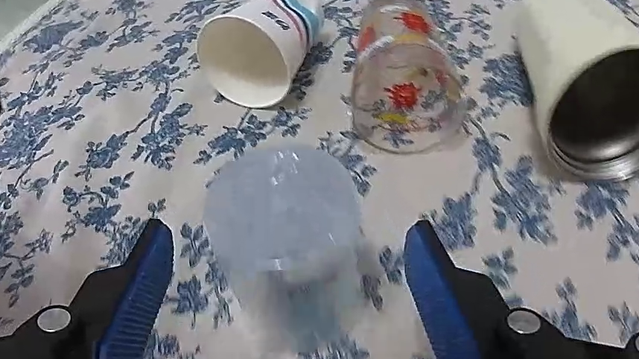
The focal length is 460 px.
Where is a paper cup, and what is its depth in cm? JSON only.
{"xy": [258, 53], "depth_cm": 29.9}
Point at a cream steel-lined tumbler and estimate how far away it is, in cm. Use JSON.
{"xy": [597, 83], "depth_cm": 22.6}
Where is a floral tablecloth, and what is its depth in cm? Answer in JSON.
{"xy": [627, 284], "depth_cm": 17.5}
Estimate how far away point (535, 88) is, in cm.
23.8
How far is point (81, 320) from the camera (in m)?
0.07
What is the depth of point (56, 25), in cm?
48.3
